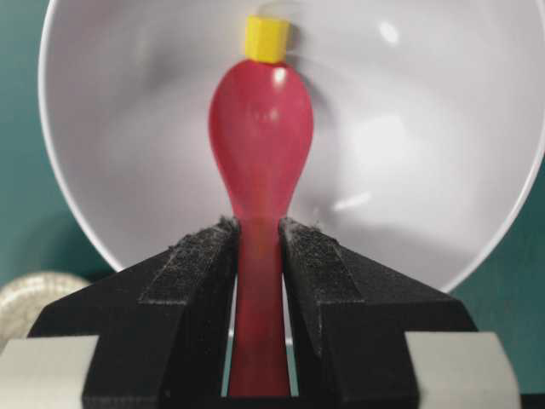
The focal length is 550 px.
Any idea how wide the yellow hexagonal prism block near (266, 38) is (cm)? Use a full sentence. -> From the image, the width of the yellow hexagonal prism block near (266, 38) is estimated at 1.5 centimeters.
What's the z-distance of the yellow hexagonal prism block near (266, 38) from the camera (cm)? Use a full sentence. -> From the viewpoint of this photo, the yellow hexagonal prism block near (266, 38) is 19.4 centimeters away.
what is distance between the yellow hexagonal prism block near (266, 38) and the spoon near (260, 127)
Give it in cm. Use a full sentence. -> The distance separating the yellow hexagonal prism block near (266, 38) and the spoon near (260, 127) is roughly 3.4 centimeters.
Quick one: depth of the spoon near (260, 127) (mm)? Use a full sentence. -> In camera coordinates, the spoon near (260, 127) has a depth of 186 millimeters.
